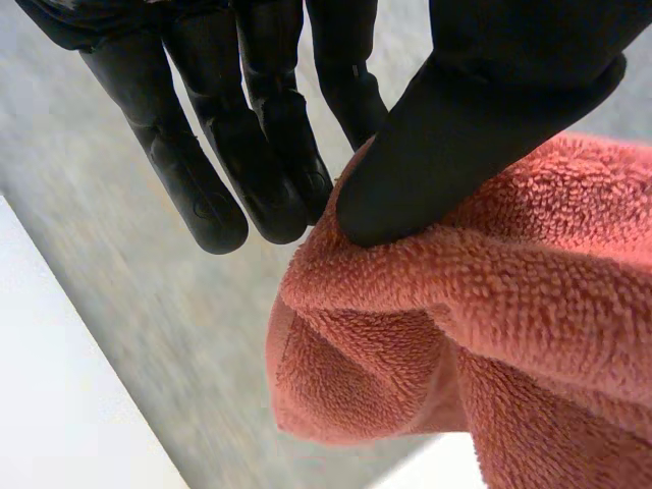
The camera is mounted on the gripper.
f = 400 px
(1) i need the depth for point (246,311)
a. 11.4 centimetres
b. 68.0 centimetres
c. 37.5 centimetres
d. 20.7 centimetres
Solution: b. 68.0 centimetres
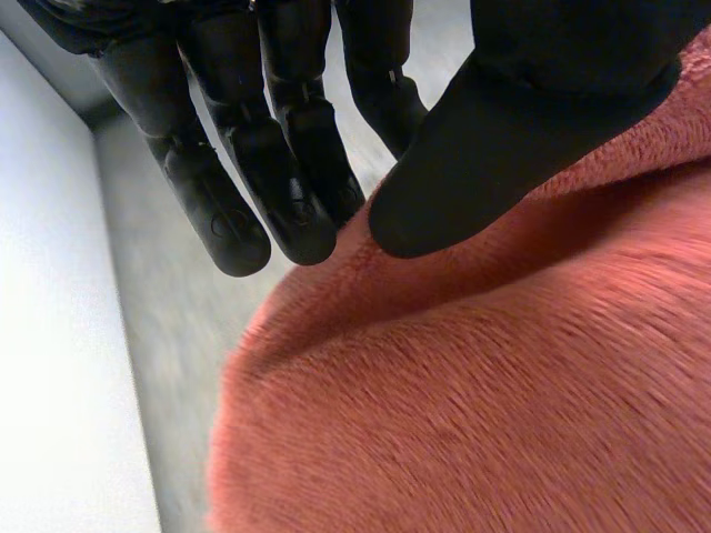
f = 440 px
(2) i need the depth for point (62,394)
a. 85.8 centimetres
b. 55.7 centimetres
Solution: b. 55.7 centimetres
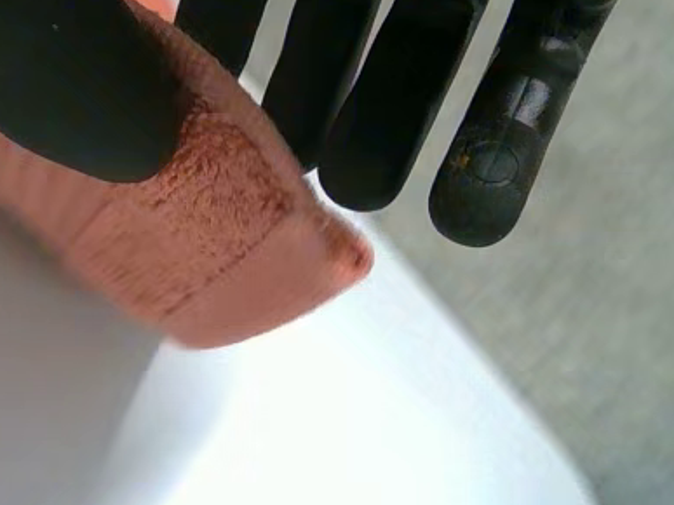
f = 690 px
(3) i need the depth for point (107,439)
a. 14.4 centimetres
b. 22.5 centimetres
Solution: b. 22.5 centimetres
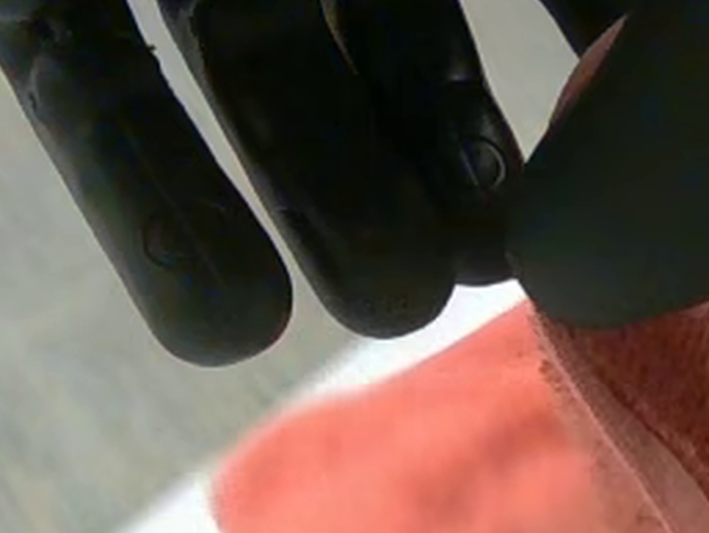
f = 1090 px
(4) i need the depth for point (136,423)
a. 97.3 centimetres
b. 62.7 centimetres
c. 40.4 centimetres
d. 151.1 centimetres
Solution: b. 62.7 centimetres
